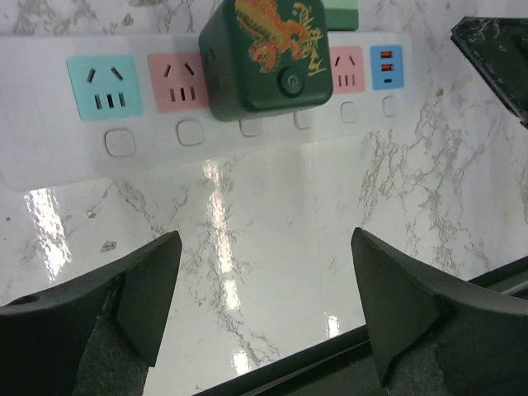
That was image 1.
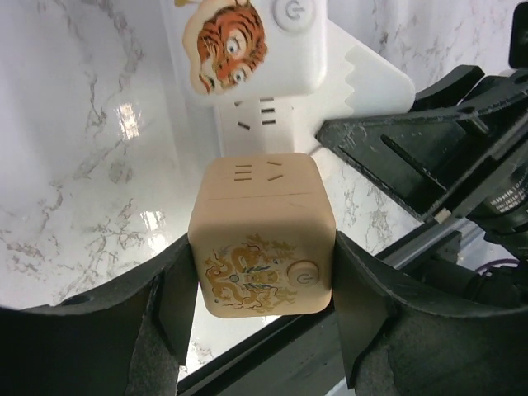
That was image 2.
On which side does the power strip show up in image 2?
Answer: right
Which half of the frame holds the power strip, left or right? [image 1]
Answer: left
